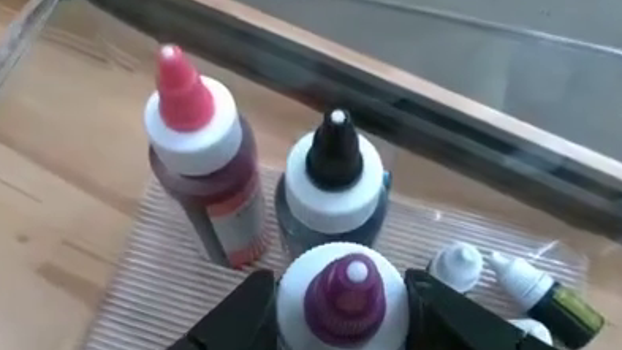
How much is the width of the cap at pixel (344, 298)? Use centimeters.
1.4cm

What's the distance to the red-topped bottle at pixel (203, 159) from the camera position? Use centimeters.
14.9cm

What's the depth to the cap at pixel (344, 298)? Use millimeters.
86mm

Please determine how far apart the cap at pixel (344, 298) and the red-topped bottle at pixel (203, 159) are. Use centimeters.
7.7cm

